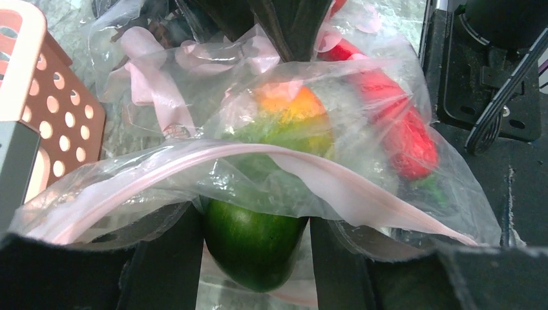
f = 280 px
**So how far away from us is the spot at pixel (112, 150) in this picture? Use a full sentence.**
The distance from the camera to the spot at pixel (112, 150) is 19.0 centimeters.

**Estimate the camera's range to the spot at pixel (324, 217). Use a full sentence.**
Looking through the camera, the spot at pixel (324, 217) is about 10.4 centimeters away.

**Is the spot at pixel (311, 17) out past 9 centimeters from the camera? (yes/no)**
Yes

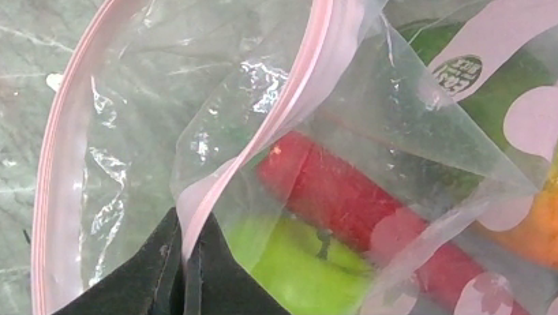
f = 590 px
**So how far away from us is the spot at pixel (495, 201) in this picture? Use a full sentence.**
The distance from the camera to the spot at pixel (495, 201) is 20.4 centimeters.

**Estimate the camera's range to the spot at pixel (32, 17). Use a full sentence.**
Looking through the camera, the spot at pixel (32, 17) is about 25.5 centimeters away.

**Is the spot at pixel (85, 15) out past 10 centimeters from the camera? (yes/no)**
Yes

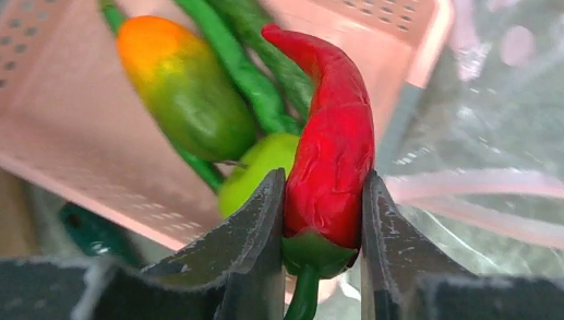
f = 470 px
**So how far away from us is the spot at pixel (40, 227) in this picture? Use a full sentence.**
The distance from the camera to the spot at pixel (40, 227) is 38.1 centimeters.

**Estimate the camera's range to the spot at pixel (43, 215). Use a full sentence.**
Looking through the camera, the spot at pixel (43, 215) is about 38.2 centimeters away.

**Is the spot at pixel (423, 66) out past 20 centimeters from the camera? (yes/no)**
Yes

